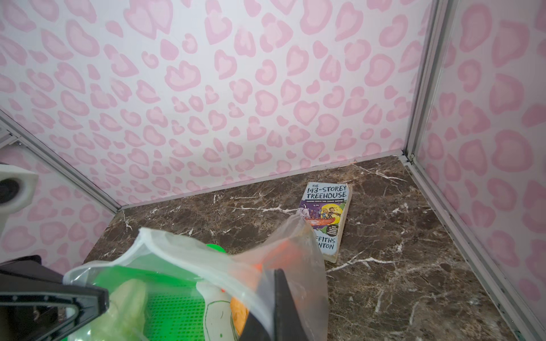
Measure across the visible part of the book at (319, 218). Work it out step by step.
Physical size ~ 11.5 cm
Opposite edges: (299, 214), (344, 224)
Size in pixels = sqrt((344 - 299)**2 + (224 - 214)**2) = 46 px
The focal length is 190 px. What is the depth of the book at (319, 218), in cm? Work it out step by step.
Distance from the camera = focal length * physical size / size in pixels = 190 * 11.5 / 46 = 47.5 cm
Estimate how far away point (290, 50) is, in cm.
46.3
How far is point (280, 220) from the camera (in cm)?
55.5
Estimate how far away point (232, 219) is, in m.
0.614
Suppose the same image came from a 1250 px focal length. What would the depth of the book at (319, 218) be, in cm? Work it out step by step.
Distance from the camera = focal length * physical size / size in pixels = 1250 * 11.5 / 46 = 312.5 cm
